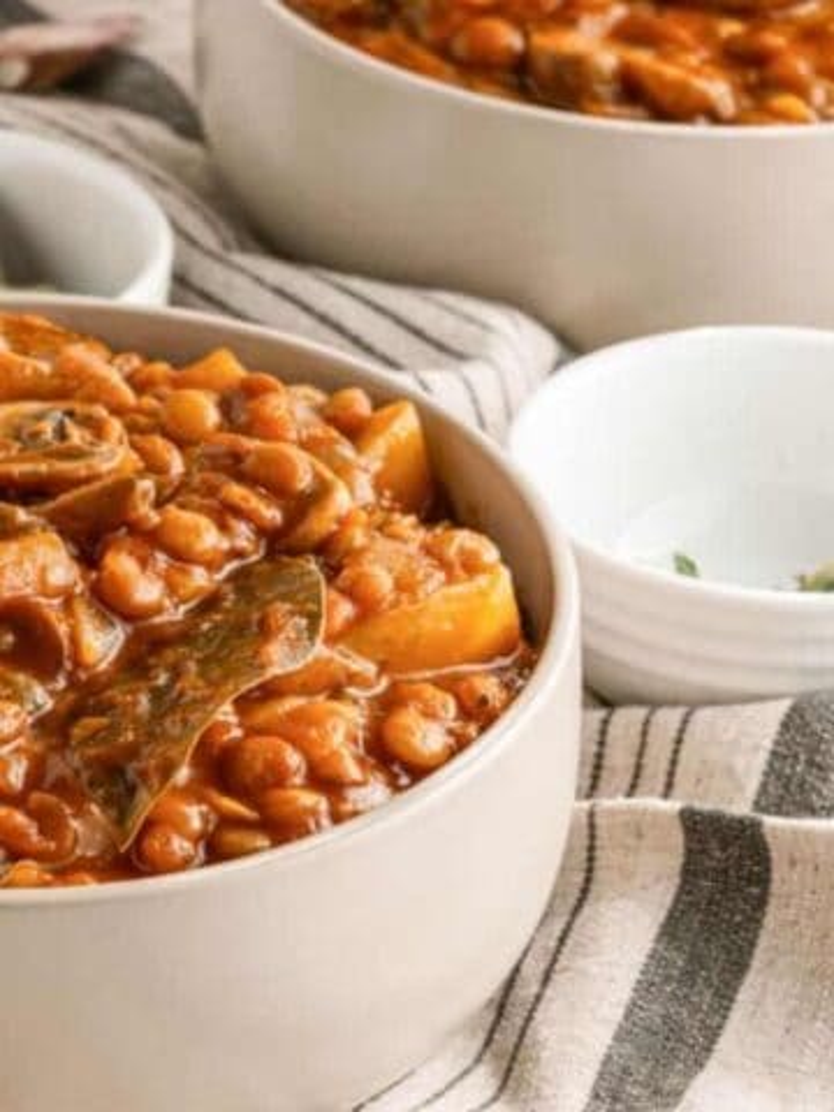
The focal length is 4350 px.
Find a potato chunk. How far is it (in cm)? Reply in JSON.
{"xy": [443, 626], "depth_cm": 75.1}
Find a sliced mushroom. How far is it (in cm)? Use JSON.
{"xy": [100, 508], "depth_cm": 76.0}
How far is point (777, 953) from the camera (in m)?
0.81
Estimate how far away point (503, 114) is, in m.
0.95
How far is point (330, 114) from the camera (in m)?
0.98
